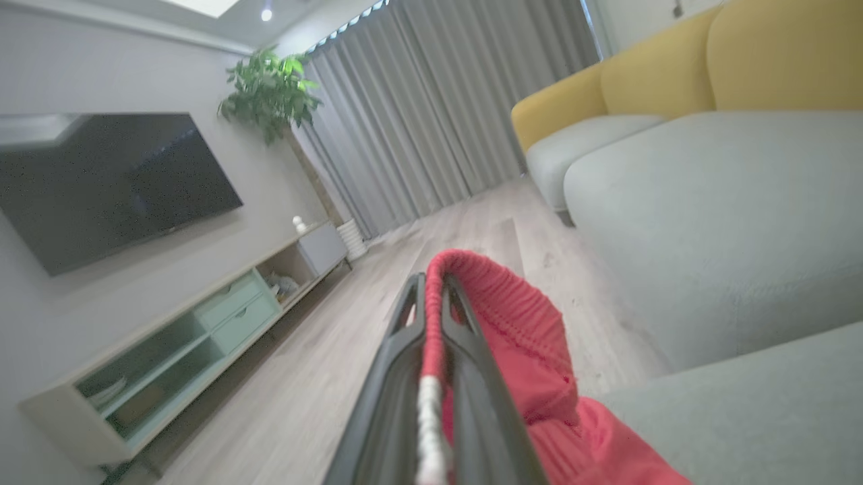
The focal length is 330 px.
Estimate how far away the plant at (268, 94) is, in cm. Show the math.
Actual size ≈ 75.6 cm
Edge pixels: (224, 117), (304, 77)
Apparent size = sqrt((304 - 224)^2 + (117 - 77)^2) = 89 px
Distance from the camera = focal length * actual size / apparent size = 330 * 75.6 / 89 = 280.3 cm
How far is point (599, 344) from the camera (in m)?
0.90
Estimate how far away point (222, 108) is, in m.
2.60
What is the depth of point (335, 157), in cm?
370.5
